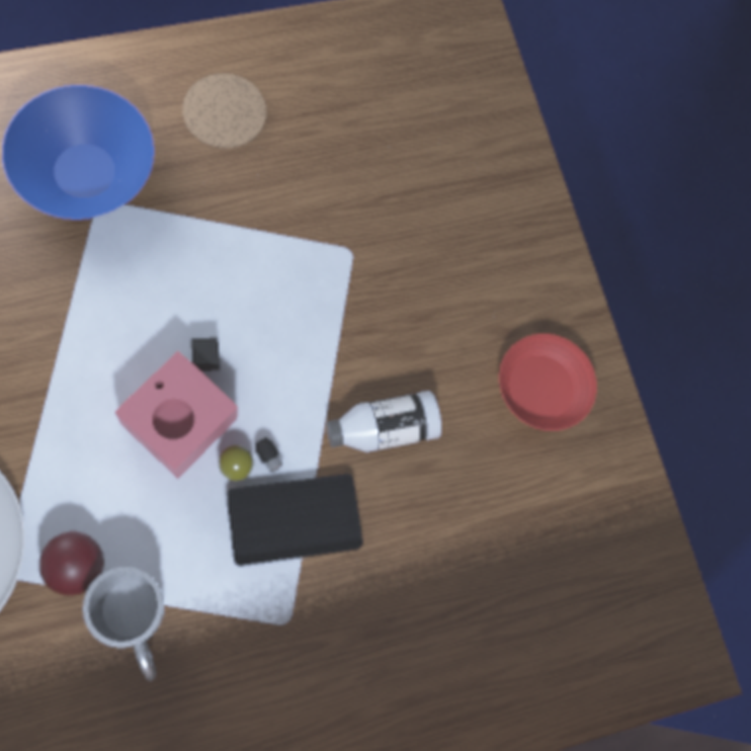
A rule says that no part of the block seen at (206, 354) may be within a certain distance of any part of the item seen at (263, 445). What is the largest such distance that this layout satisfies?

96 mm.

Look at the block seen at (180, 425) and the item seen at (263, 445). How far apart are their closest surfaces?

35 mm.

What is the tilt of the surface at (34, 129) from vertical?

45 deg.

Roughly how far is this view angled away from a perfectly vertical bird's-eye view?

18 deg.

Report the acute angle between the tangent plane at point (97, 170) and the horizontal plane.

0 deg.

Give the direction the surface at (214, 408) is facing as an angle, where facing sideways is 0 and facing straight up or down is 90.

89 deg.

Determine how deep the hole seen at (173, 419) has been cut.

30 mm.

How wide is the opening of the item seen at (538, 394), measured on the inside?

115 mm.

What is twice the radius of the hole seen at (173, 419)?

45 mm.

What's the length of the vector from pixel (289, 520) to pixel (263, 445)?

89 mm.

